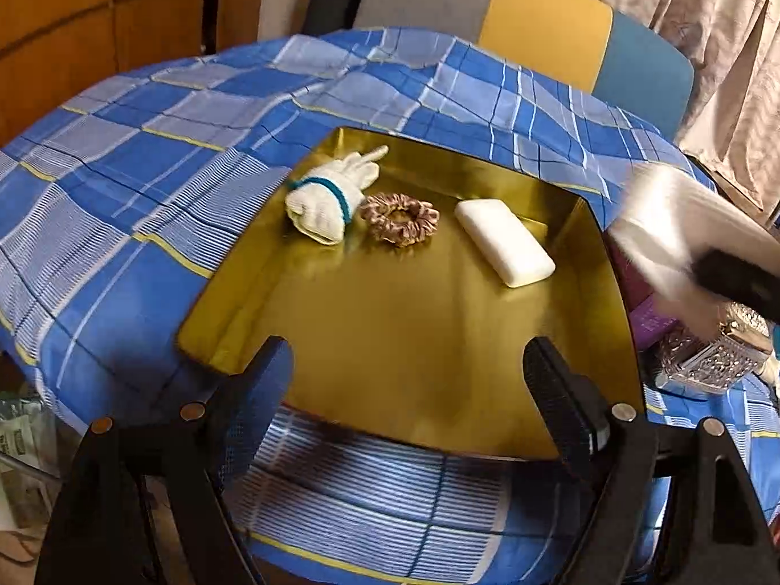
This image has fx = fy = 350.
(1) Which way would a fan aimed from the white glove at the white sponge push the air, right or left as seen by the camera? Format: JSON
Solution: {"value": "right"}
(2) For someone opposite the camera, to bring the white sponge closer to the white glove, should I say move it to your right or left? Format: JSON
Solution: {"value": "right"}
